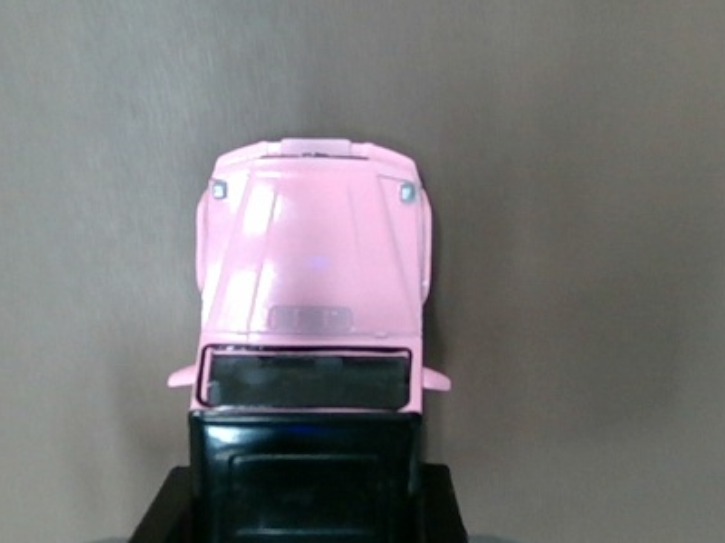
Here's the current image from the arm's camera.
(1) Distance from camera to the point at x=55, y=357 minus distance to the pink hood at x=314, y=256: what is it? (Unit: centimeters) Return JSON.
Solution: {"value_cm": 2.8}
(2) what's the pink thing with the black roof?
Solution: it's a toy car that looks like a jeep or suv.
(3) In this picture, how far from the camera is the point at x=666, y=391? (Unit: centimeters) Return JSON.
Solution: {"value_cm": 18.2}
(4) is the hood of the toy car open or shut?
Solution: the hood is shut.
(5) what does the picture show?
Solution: a pink toy car with a black roof seen from above on a plain grey surface, with dark gripper fingers on either side of it at the bottom edge.
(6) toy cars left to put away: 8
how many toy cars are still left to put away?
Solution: 8 toy cars
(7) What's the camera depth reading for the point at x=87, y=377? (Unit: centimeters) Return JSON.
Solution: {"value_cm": 17.5}
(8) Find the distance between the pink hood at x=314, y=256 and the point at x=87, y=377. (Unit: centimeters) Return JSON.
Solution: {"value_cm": 7.1}
